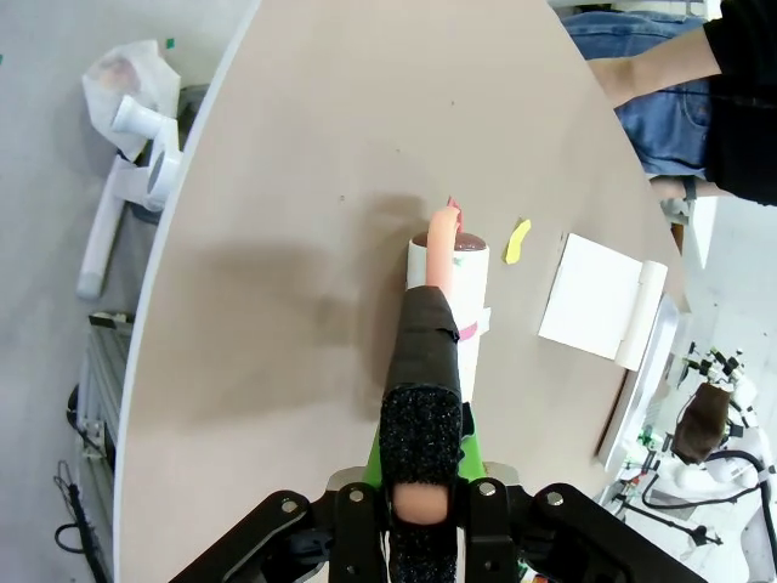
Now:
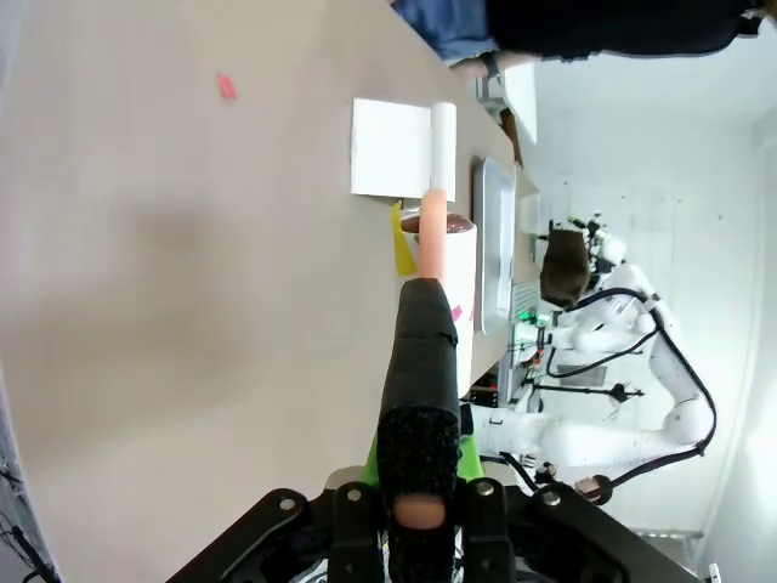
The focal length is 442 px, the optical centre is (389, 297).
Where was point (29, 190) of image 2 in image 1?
[197, 312]
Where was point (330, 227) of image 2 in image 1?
[508, 370]
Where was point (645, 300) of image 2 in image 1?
[761, 470]
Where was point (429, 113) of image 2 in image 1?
[640, 268]
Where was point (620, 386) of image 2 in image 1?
[703, 529]
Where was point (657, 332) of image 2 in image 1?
[760, 504]
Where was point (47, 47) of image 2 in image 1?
[246, 131]
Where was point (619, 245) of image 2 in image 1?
[750, 390]
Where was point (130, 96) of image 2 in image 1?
[342, 214]
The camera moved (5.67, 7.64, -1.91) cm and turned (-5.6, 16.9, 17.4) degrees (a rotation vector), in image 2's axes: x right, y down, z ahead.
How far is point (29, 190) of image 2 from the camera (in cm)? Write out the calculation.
Match in image 1: (197, 312)
Lens distortion: too large to triangulate
Estimated depth: about 16.5 cm
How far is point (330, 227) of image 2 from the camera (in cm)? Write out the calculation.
Match in image 1: (508, 370)
Lens distortion: small
Corrected for the turn = (508, 370) rotated by (5.6, -16.9, -17.4) degrees = (385, 307)
Disparity in y = 307 - 227 = 80 px
Pixels from centre = 307 - 297 = 10 px
Depth = (focal length * move down - pixels from centre * move ahead) / disparity = (442 * 7.64 - 10 * (-1.91)) / 80 = (3376.88 - (-19.1)) / 80 = 3395.98 / 80 = 42.4 cm
